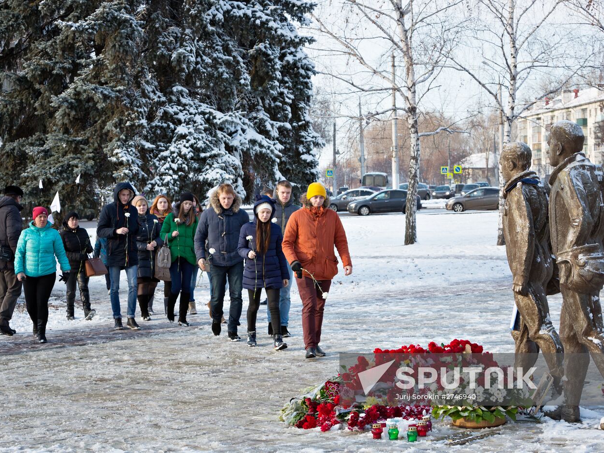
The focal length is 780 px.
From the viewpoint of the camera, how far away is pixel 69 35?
729 inches

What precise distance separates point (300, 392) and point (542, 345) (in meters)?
2.12

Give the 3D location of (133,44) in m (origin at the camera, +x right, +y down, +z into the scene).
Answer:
(-3.96, -4.26, 18.49)

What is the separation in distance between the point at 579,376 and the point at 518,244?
99 centimetres

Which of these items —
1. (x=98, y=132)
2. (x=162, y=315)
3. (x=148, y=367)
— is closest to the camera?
(x=148, y=367)

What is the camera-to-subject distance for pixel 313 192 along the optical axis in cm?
860

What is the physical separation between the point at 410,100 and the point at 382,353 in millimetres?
16526

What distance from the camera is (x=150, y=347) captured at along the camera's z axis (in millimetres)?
9430

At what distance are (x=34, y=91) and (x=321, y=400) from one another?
16.4 m

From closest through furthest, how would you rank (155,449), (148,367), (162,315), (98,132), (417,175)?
(155,449), (148,367), (162,315), (98,132), (417,175)

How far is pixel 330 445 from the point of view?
203 inches

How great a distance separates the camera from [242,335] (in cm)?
1024

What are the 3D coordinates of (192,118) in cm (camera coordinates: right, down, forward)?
(-273, -268, 1955)

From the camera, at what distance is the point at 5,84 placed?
2015cm

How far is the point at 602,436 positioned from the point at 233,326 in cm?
553

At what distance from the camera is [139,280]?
11.8 m

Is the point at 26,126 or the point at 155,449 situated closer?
the point at 155,449

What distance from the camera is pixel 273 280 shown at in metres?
9.15

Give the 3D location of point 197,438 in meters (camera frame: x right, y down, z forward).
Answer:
(-0.72, 1.47, 5.45)

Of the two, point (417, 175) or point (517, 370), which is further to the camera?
point (417, 175)

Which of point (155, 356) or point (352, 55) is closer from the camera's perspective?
point (155, 356)

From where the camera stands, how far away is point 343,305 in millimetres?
13115

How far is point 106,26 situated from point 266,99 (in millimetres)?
4716
